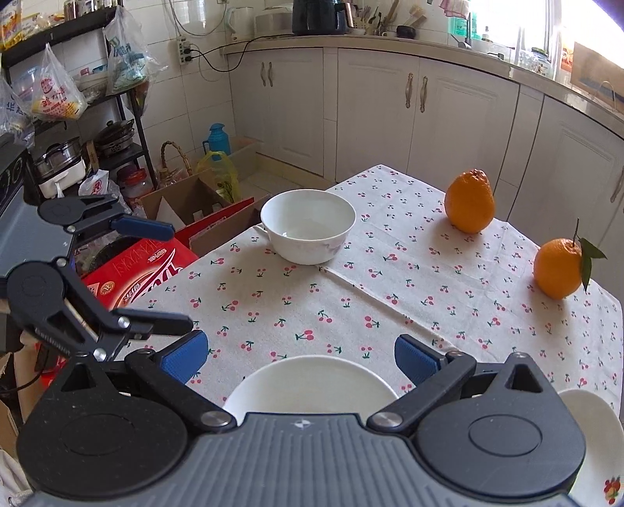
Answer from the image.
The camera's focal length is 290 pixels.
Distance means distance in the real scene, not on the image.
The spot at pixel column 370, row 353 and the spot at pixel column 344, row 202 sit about 19 cm from each other.
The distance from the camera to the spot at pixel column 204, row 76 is 140 cm.
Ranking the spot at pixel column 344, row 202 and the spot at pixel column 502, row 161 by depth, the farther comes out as the spot at pixel column 502, row 161.
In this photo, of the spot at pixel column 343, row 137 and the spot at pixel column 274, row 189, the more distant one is the spot at pixel column 274, row 189.
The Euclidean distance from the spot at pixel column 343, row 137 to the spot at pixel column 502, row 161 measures 73 cm.
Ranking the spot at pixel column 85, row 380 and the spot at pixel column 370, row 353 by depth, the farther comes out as the spot at pixel column 370, row 353.
